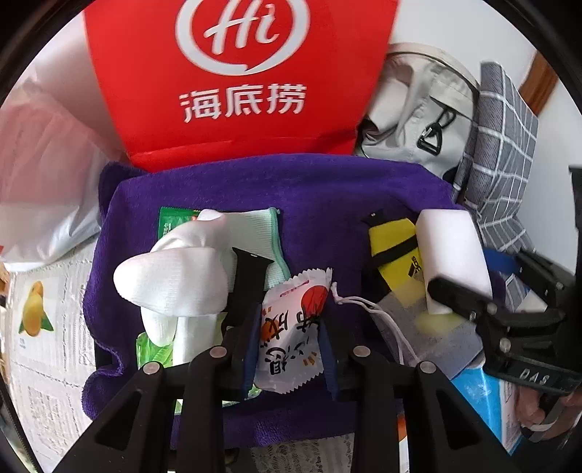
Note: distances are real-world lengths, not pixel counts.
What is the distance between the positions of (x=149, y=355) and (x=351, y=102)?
240 millimetres

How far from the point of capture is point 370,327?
15.8 centimetres

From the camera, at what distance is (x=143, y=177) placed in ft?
0.533

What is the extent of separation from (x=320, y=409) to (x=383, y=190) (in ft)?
0.710

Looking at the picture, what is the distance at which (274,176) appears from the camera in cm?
19.3

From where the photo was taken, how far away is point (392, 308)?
138 millimetres

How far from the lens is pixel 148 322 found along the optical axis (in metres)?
0.096

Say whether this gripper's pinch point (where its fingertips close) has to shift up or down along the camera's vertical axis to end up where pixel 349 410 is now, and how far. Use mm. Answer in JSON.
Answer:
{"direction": "down", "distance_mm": 60}

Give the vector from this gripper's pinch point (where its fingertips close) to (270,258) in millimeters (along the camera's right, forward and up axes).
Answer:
(-12, 37, 31)

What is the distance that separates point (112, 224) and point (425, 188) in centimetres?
30.2

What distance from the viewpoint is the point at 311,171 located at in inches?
7.80

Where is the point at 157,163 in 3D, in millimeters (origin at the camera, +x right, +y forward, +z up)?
(-121, 171, 83)

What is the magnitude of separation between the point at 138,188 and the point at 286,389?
192 millimetres

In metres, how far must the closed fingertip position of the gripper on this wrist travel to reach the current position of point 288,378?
0.041

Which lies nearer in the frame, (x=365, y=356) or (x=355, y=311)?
(x=365, y=356)

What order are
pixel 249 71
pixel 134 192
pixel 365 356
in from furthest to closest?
pixel 134 192 → pixel 249 71 → pixel 365 356

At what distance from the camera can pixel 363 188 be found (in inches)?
8.64

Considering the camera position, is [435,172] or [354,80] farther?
[435,172]

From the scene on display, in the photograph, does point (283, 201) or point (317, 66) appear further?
point (283, 201)

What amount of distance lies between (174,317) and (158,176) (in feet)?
0.449

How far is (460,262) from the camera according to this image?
124 mm

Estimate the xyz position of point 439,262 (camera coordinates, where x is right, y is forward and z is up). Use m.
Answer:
(0.107, 0.130, -0.007)

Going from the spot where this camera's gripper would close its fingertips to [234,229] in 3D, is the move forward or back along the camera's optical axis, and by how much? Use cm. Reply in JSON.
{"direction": "forward", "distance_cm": 3.7}

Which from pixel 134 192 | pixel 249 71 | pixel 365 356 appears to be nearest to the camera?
pixel 365 356

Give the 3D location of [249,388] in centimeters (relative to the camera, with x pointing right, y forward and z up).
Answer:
(-1.4, 6.9, -4.9)

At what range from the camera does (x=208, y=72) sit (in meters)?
0.110

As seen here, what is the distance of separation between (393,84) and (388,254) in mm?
183
